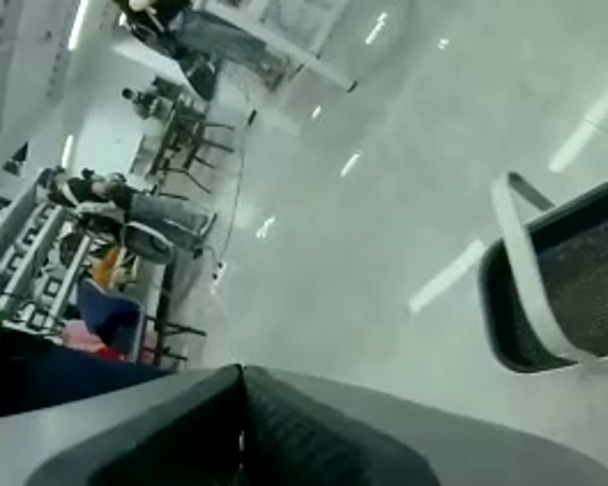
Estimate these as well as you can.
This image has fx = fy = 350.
Q: Estimate depth: the spot at (x=466, y=88). Answer in cm.
A: 94.8 cm
Q: Next: depth of the spot at (x=312, y=247) minus depth of the spot at (x=480, y=93). Answer in cm.
A: 56.1 cm
Q: I'm wondering how far the spot at (x=390, y=114) is from the spot at (x=353, y=240). Answer in cm.
A: 50.0 cm
